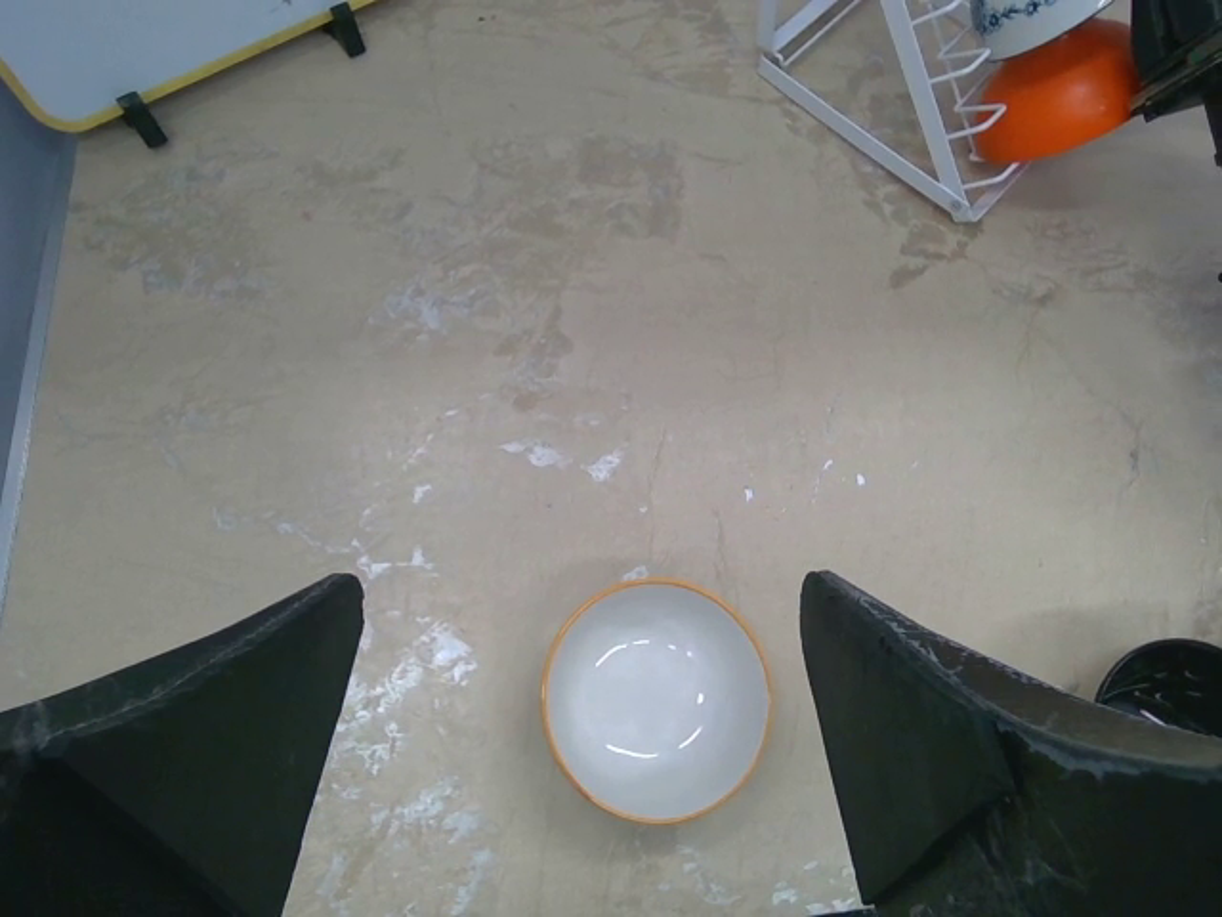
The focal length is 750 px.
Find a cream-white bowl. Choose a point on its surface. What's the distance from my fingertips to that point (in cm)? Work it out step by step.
Where the fingertips would meet: pixel (579, 590), depth ~ 14.8 cm
Cream-white bowl: pixel (659, 702), depth ~ 39.0 cm
Forward = object depth - fingertip depth = 39.0 - 14.8 = 24.2 cm
Right of the fingertips ~ 2.9 cm
Down from the fingertips ~ 9.9 cm
Straight-line distance = sqrt(forward**2 + right**2 + down**2) = sqrt(24.2**2 + 2.9**2 + 9.9**2) = 26.3 cm
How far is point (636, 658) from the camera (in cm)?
39.4
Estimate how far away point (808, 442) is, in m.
0.458
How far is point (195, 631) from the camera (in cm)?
39.3
